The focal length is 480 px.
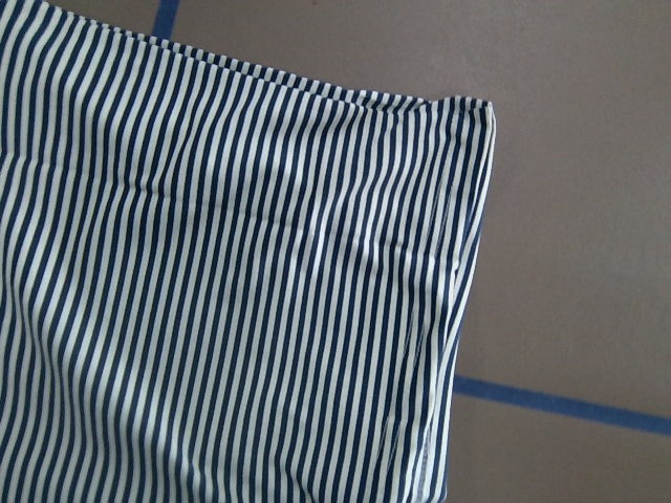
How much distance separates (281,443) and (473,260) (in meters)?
0.140

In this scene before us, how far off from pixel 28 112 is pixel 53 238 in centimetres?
6.7

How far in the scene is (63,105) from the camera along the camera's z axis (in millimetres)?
250

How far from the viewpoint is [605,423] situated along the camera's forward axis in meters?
0.266

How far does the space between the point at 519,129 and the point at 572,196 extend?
0.048 meters

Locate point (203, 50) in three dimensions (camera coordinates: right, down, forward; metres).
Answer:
(-0.072, -0.107, 0.261)

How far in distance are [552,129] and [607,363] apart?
0.134 meters

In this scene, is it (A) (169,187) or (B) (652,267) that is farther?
(B) (652,267)

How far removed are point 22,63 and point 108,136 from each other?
0.196 feet

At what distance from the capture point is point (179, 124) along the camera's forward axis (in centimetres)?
25.5

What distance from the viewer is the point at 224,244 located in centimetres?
25.5

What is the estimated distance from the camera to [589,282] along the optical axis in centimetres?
27.1

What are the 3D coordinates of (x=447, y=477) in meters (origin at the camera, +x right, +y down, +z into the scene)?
(0.059, 0.121, 0.257)

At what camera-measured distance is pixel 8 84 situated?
251mm

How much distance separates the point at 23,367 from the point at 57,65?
0.156 meters

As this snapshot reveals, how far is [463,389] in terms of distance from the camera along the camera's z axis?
26.2cm

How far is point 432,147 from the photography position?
0.863ft

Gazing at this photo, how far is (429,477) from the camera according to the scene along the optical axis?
0.255 metres

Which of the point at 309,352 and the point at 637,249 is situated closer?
the point at 309,352

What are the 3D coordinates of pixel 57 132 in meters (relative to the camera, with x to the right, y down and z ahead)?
(-0.145, -0.061, 0.251)

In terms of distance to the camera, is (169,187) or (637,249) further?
(637,249)
